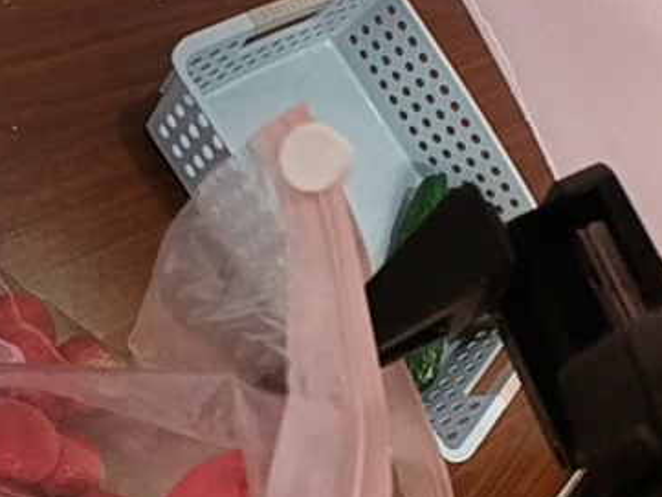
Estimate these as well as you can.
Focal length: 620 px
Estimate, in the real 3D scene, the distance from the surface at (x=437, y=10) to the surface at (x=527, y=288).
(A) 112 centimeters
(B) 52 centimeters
B
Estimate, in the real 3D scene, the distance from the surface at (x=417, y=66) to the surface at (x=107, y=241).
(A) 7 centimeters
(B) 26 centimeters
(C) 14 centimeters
B
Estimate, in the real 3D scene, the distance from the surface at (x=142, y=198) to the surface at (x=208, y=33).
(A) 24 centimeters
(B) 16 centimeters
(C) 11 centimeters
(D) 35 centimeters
C
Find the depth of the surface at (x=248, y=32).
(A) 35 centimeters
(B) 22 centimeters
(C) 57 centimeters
A
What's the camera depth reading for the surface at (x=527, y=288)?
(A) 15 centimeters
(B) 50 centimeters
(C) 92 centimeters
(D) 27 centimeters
A
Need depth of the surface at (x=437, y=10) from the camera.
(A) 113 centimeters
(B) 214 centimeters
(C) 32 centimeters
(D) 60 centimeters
D
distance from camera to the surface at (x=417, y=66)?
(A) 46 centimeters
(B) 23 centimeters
A
